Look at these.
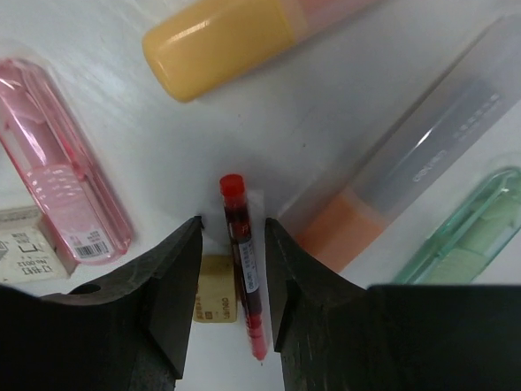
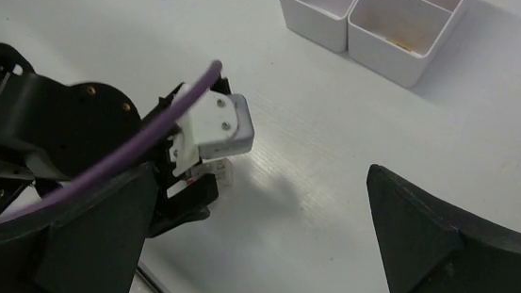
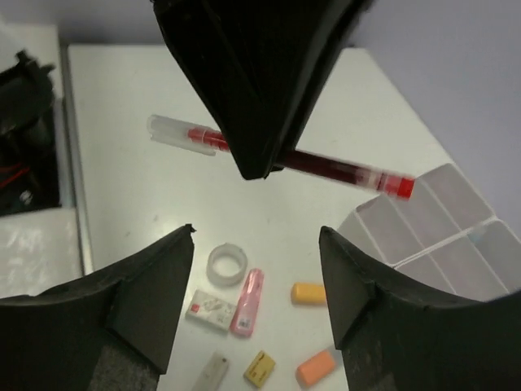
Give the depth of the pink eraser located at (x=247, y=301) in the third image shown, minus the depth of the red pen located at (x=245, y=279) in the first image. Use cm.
23.9 cm
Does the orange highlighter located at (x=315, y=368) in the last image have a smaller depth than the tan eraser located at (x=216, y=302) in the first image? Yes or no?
No
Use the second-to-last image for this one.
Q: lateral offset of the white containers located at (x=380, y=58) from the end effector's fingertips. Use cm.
12.2 cm right
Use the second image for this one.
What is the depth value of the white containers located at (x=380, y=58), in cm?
41.5 cm
